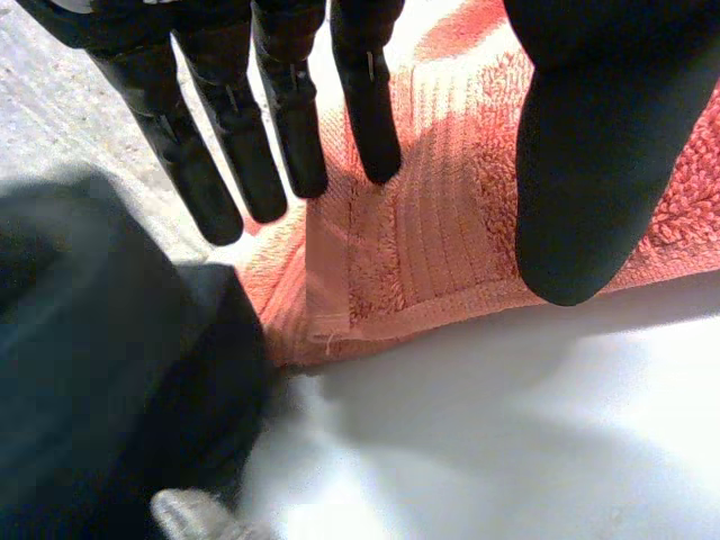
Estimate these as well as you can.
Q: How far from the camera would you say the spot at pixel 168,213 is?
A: 0.538m
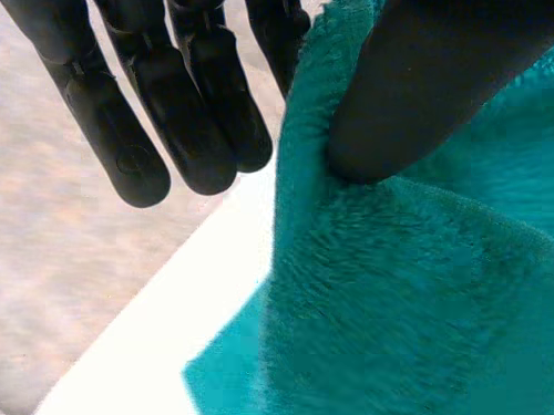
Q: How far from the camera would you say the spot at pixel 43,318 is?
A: 0.572m
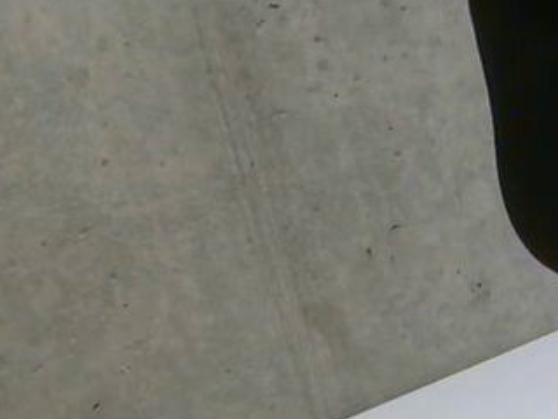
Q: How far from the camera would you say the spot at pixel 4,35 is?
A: 0.617m
